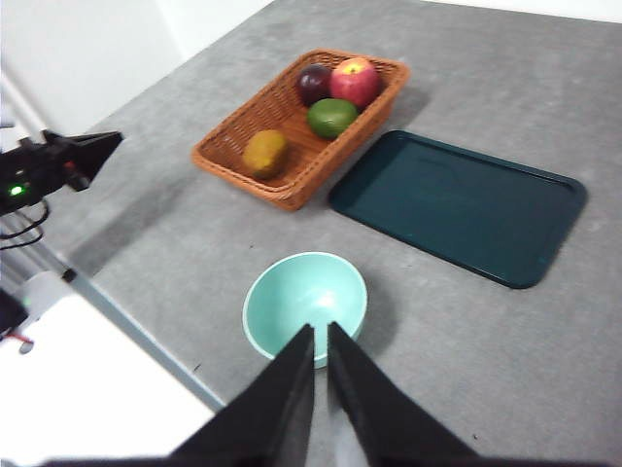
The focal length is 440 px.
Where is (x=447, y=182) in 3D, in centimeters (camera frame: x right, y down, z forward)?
(15.8, -6.1, 54.1)

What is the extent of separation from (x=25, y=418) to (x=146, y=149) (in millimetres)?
434

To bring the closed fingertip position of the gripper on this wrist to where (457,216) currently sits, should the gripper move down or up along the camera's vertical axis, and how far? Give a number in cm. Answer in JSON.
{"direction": "up", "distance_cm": 4.8}

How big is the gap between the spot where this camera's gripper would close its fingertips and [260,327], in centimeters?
31.8

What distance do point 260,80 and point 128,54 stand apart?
0.892 m

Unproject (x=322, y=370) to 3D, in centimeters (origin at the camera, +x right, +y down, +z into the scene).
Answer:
(0.3, 13.4, 42.6)

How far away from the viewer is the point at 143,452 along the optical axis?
0.414 metres

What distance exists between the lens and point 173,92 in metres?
0.839

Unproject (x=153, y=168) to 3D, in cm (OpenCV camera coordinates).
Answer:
(-26.3, -10.1, 69.6)

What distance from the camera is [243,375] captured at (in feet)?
1.449

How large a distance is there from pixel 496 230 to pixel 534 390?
17.4cm

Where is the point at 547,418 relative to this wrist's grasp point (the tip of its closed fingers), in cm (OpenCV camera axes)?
(18.5, 12.2, 23.5)

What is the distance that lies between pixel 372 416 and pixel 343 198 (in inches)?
19.37

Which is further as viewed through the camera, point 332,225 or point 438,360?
point 332,225

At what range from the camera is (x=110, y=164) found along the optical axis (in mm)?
730

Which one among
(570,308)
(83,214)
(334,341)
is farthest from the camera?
(83,214)

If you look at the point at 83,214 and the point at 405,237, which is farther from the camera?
the point at 83,214

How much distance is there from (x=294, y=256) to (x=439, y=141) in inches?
10.85

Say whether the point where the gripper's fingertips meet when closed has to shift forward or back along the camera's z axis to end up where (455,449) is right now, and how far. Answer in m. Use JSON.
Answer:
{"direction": "back", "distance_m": 0.056}

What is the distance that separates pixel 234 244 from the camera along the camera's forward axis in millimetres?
557

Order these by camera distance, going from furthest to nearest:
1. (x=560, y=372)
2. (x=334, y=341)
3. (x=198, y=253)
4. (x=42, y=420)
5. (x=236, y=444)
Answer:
(x=198, y=253) > (x=42, y=420) > (x=560, y=372) > (x=334, y=341) > (x=236, y=444)

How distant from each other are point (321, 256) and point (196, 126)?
1.393 feet

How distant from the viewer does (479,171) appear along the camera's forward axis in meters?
0.541

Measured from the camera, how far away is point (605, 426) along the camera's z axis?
34.5cm

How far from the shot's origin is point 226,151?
2.061 ft

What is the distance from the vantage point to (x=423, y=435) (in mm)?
71

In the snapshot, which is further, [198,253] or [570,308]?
[198,253]
